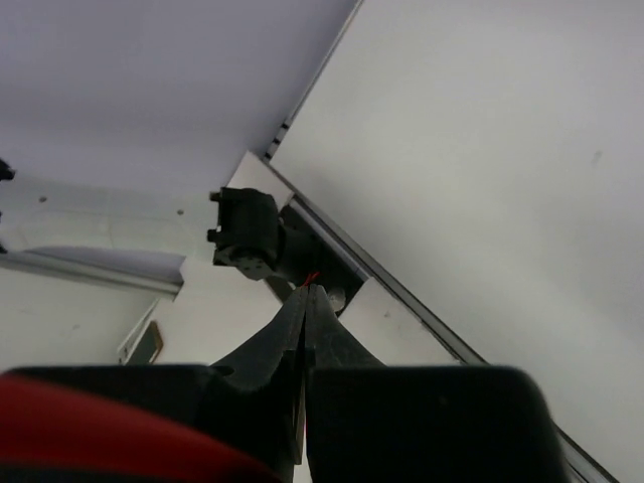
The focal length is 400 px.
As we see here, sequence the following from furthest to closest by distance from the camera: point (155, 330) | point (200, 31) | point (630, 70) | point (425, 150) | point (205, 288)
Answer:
point (155, 330), point (205, 288), point (200, 31), point (425, 150), point (630, 70)

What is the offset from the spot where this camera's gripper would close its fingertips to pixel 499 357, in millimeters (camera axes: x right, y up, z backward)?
(151, -75, -180)

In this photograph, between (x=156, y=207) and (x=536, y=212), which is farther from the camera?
(x=156, y=207)

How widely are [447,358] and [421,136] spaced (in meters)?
0.245

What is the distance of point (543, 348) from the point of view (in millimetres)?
308

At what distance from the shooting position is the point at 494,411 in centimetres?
3.1

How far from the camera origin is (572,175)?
32.6cm

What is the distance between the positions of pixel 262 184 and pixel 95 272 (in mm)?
324

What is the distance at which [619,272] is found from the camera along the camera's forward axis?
0.940 ft

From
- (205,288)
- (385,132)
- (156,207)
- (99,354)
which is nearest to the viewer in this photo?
(156,207)

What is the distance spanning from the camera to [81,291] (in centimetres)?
73.3

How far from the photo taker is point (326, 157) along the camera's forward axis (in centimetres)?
56.3

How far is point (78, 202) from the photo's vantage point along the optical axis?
14.68 inches

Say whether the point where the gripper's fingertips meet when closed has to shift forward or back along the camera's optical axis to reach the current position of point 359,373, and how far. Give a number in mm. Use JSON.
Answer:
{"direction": "back", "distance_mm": 116}

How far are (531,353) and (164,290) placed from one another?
0.636 meters

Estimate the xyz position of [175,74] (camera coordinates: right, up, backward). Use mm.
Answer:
(-221, 253, -589)

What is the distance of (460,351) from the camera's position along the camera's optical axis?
1.168 ft

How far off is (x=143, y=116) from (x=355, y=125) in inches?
12.75

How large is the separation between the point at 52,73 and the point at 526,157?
58.5 cm

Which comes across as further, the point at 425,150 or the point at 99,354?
the point at 99,354

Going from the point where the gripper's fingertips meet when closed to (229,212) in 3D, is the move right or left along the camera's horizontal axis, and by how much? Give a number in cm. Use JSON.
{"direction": "left", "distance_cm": 9.2}

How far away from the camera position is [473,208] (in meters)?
0.382

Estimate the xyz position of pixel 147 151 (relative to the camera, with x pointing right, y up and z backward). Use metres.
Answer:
(-0.280, 0.148, -0.627)

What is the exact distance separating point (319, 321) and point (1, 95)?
2.008 feet

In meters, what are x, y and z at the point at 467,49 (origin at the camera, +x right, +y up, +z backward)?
(0.159, 0.216, -0.438)

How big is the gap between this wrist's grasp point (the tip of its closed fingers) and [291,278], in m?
0.345

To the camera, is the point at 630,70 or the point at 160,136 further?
the point at 160,136
